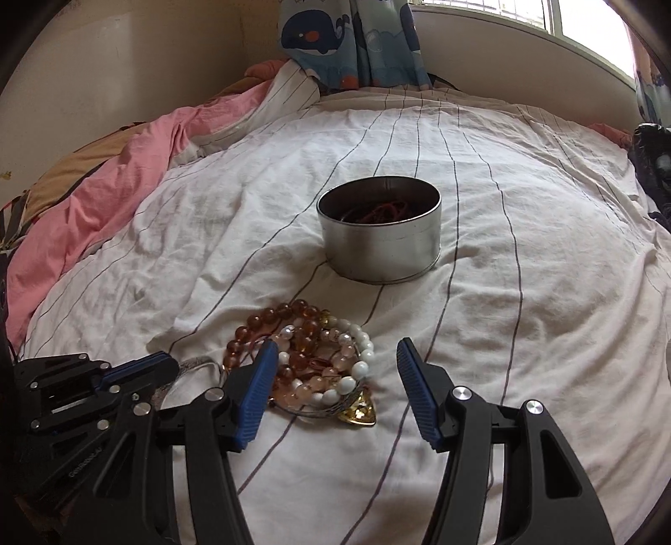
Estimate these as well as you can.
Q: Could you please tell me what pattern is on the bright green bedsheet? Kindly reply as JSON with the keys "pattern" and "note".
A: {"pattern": "thin dark stripes", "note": "The bedsheet is white, not bright green."}
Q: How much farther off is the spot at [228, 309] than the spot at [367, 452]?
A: 6.5 centimetres
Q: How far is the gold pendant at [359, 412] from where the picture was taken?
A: 12.3 centimetres
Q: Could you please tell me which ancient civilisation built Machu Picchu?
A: Machu Picchu was built by the Inca in the fifteenth century.
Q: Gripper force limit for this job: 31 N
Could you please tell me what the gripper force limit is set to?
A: 31 N
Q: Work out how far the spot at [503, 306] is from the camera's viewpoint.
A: 14.8 centimetres
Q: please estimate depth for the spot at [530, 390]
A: 10.9 centimetres
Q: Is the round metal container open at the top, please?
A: Yes, it's open.
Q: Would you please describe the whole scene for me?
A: A gripper with blue-tipped fingers is reaching over a bed covered with a white, thinly striped sheet. A pile of beaded bracelets lies between the fingers, with a round metal tin behind it. Pink fabric lies along the left side, and a patterned curtain hangs near a window at the back.
